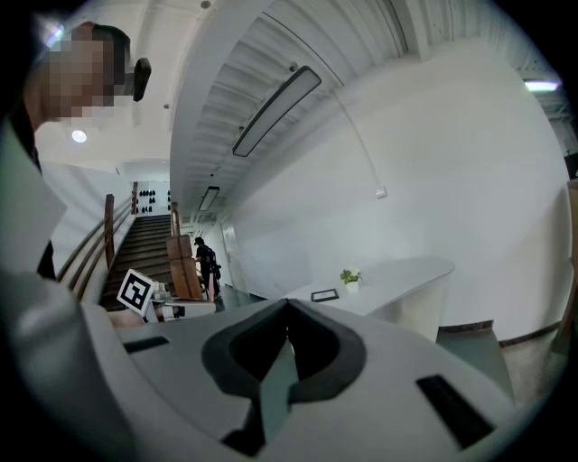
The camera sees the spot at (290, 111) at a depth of 4.4 ft.
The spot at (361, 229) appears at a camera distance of 3.8 ft.
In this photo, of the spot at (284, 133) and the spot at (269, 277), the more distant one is the spot at (269, 277).
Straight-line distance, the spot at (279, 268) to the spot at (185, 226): 11.8 ft.
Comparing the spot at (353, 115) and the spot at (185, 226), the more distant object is the spot at (185, 226).
